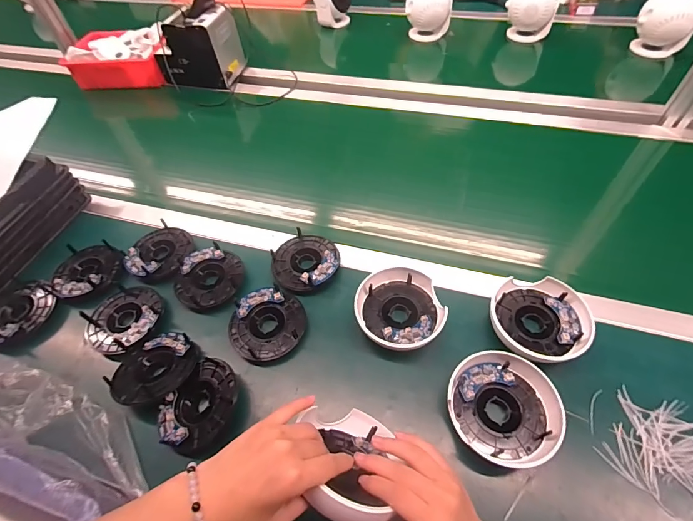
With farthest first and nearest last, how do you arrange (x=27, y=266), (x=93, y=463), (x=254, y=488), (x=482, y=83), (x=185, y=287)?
(x=482, y=83) → (x=27, y=266) → (x=185, y=287) → (x=93, y=463) → (x=254, y=488)

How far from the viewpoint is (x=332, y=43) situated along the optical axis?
113.5cm

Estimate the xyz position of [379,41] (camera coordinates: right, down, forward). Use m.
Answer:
(0.105, -0.683, 1.120)

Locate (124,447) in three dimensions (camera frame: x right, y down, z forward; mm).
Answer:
(-254, 214, 410)

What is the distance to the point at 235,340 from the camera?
47.8 centimetres

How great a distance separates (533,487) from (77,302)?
63.8cm

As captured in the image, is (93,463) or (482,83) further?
(482,83)

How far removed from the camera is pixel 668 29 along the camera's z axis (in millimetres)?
832

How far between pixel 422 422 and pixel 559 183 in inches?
33.33

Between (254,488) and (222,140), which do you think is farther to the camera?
(222,140)

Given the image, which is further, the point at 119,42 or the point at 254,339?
the point at 119,42

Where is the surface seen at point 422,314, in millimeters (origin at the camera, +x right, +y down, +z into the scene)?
(102, 72, 479)

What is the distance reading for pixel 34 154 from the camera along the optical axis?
2.087ft

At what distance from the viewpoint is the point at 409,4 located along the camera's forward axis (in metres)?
0.959

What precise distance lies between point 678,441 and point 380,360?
0.332m

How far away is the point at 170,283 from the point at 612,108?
95.7 centimetres

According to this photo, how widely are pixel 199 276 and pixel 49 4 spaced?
3.371ft

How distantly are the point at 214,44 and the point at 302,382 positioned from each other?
31.22 inches

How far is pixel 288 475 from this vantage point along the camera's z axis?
258mm

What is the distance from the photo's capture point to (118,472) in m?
0.391

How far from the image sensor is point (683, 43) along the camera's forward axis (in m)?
0.846

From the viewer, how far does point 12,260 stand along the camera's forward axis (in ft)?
1.867

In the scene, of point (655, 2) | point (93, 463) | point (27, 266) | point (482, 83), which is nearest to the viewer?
point (93, 463)
